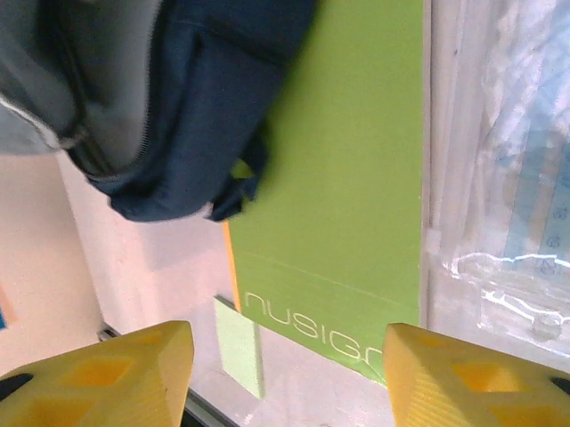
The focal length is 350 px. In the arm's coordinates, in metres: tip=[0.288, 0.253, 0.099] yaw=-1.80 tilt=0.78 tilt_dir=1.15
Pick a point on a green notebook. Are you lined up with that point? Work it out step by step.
Green notebook: pixel (347, 179)
Spot straight below the gripper: (421, 247)
Error right in the image: about -0.038 m
Error up in the image: about 0.024 m
Image right, in the arm's axes = (cos(yaw), sin(yaw)) = (cos(-1.80), sin(-1.80)) = (-0.227, -0.974)
Image up, in the arm's axes = (-sin(yaw), cos(yaw)) = (0.974, -0.227)
Move = error right * image right + error up * image up = -0.038 * (-0.227, -0.974) + 0.024 * (0.974, -0.227) = (0.032, 0.032) m
Goal = tip + move = (0.288, 0.253) + (0.032, 0.032) = (0.320, 0.285) m
Distance to move = sqrt(0.032^2 + 0.032^2) = 0.045 m
Lined up (within 0.02 m)? 0.045 >= 0.02, so no
